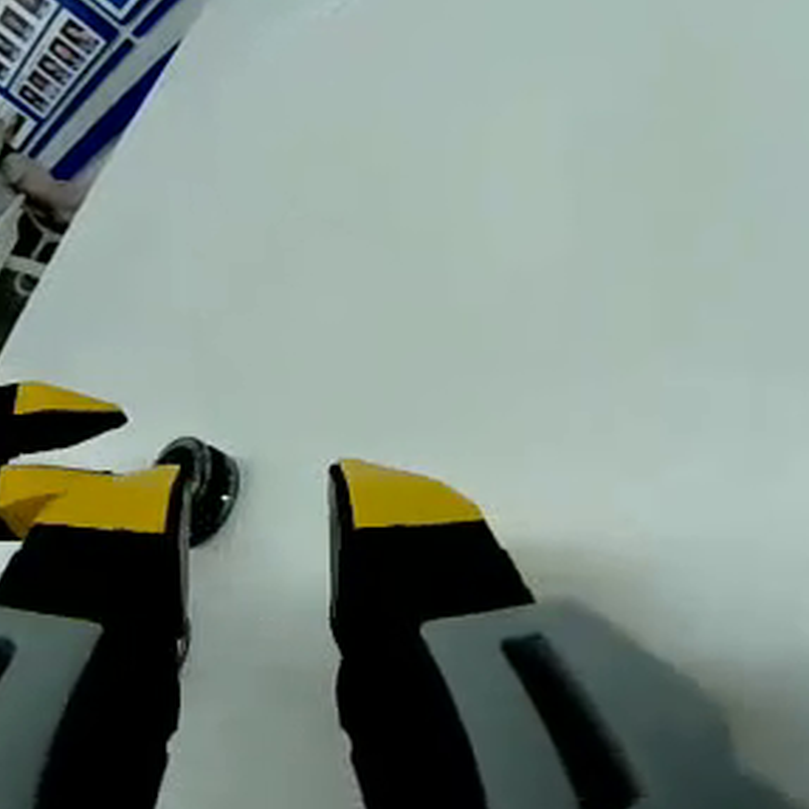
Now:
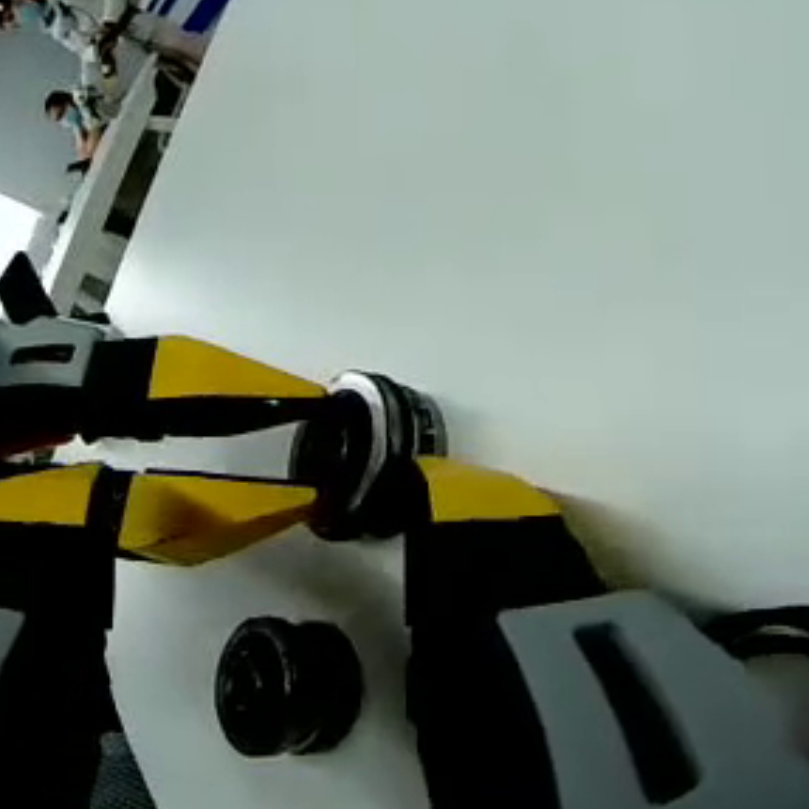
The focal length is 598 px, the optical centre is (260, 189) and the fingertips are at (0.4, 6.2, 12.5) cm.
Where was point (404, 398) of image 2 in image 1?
[222, 453]
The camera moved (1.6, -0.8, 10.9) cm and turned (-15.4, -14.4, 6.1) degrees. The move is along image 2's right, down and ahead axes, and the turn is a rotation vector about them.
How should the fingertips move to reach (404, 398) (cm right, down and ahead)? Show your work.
In image 1: (222, 453)
Lens distortion: too large to triangulate
Depth by eye ~ 13.1 cm
Right of the camera ~ 3.4 cm
Down from the camera ~ 4.9 cm
From the fingertips = (right, down, depth) - fingertips = (3.4, 4.9, 13.1) - (0.4, 6.2, 12.5) = (3.0, -1.3, 0.6) cm
Between the fingers? maybe
